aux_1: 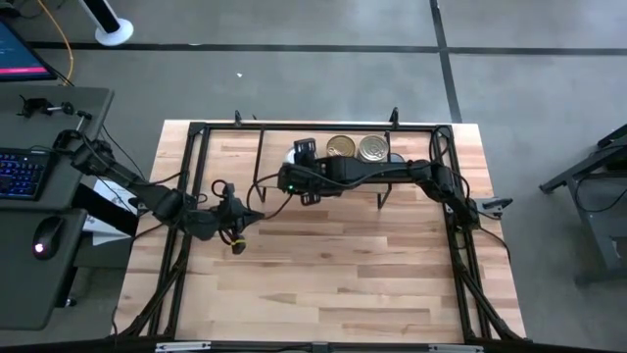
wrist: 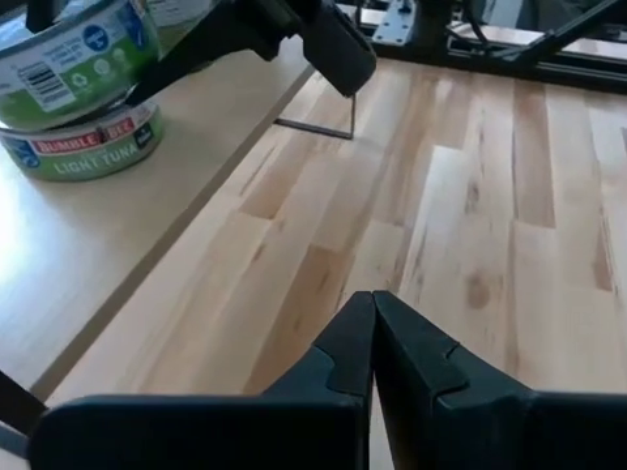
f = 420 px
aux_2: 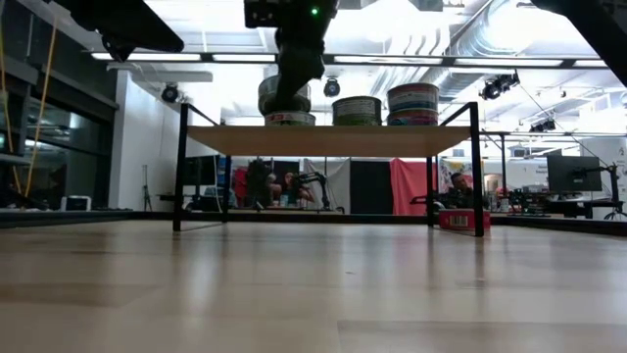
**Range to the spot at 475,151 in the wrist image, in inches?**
18.8

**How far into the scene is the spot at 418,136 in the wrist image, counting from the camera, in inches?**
19.7

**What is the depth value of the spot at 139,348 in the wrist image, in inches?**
12.5

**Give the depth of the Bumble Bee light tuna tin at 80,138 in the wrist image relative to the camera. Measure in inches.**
8.4

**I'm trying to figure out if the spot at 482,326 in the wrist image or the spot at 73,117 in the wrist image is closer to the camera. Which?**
spot at 73,117 in the wrist image

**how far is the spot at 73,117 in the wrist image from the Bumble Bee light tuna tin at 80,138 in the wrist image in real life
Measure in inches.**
0.4

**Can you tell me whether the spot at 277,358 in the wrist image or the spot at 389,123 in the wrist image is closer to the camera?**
spot at 277,358 in the wrist image

